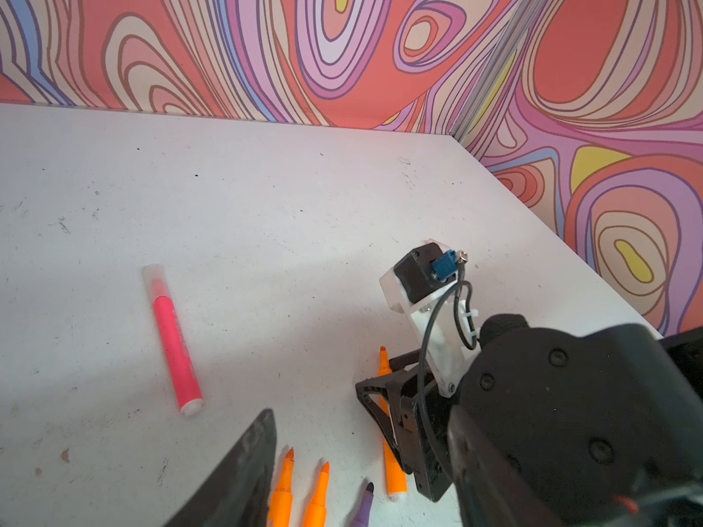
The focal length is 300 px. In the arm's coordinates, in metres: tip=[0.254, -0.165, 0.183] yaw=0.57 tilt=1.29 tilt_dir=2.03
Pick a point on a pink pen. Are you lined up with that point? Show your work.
Pink pen: at (175, 337)
Going straight down, the gripper lands at: (278, 509)
Gap right in the image ≈ -0.106 m
Gap up in the image ≈ 0.101 m
Image right, in the arm's axes = (cos(yaw), sin(yaw)) = (cos(0.57), sin(0.57)) = (0.842, 0.540)
Image up, in the arm's axes = (-sin(yaw), cos(yaw)) = (-0.540, 0.842)
Move = gap right × image right + gap up × image up = -0.106 × (0.842, 0.540) + 0.101 × (-0.540, 0.842) = (-0.144, 0.028) m
Target = tip + move = (0.254, -0.165) + (-0.144, 0.028) = (0.110, -0.137) m
Length of the move = √((-0.144)² + 0.028²) = 0.147 m
Lined up (within 0.02 m)? 0.147 ≥ 0.02, so no
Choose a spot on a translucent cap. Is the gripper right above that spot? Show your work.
Translucent cap: at (154, 278)
Going straight down, the gripper lands at: (278, 509)
Gap right in the image ≈ -0.146 m
Gap up in the image ≈ 0.153 m
Image right, in the arm's axes = (cos(yaw), sin(yaw)) = (cos(0.57), sin(0.57)) = (0.842, 0.540)
Image up, in the arm's axes = (-sin(yaw), cos(yaw)) = (-0.540, 0.842)
Move = gap right × image right + gap up × image up = -0.146 × (0.842, 0.540) + 0.153 × (-0.540, 0.842) = (-0.206, 0.050) m
Target = tip + move = (0.254, -0.165) + (-0.206, 0.050) = (0.048, -0.115) m
Length of the move = √((-0.206)² + 0.050²) = 0.212 m
Lined up (within 0.02 m)? 0.212 ≥ 0.02, so no
